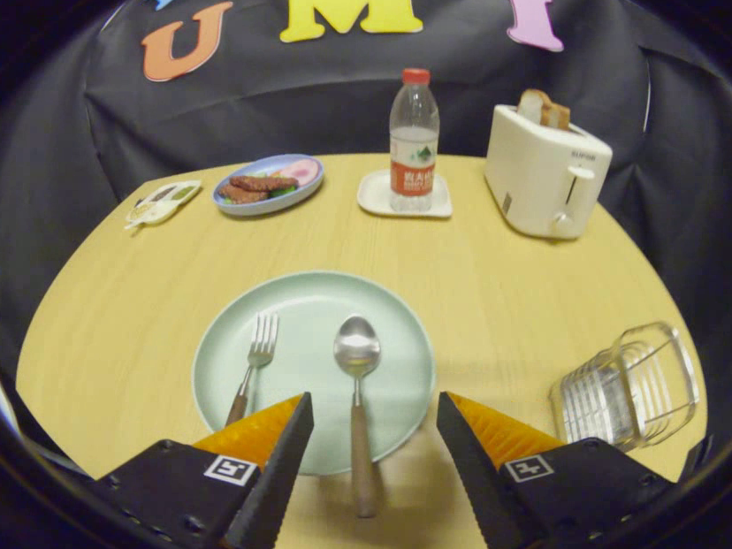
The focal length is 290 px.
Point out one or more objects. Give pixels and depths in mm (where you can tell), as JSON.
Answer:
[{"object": "small packet", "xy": [162, 203], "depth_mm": 481}, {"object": "wire cutlery holder", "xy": [626, 387]}, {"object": "white toaster", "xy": [545, 171], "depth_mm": 266}, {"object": "fork", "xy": [253, 365], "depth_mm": 230}, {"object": "water bottle", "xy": [414, 140]}, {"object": "spoon", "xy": [358, 392], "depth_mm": 207}]

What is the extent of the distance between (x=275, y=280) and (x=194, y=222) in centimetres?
30.0

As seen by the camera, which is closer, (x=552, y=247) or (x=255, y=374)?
(x=255, y=374)

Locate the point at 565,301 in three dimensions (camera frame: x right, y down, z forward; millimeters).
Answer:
(224, 35, 263)

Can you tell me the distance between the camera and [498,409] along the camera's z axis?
0.19 meters

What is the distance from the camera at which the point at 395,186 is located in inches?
14.83

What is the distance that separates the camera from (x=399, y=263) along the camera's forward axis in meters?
0.33

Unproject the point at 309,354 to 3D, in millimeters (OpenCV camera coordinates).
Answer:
(-51, 82, 245)

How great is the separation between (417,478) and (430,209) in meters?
0.38

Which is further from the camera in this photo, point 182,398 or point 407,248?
point 407,248

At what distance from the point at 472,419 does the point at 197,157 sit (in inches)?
37.04

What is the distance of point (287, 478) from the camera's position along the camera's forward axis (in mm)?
81

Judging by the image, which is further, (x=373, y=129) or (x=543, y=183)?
(x=373, y=129)

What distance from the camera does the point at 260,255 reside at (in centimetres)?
35.9

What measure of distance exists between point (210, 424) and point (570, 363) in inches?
12.83

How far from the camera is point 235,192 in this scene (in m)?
0.45

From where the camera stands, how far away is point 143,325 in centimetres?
27.7

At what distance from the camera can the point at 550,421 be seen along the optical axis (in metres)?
0.17
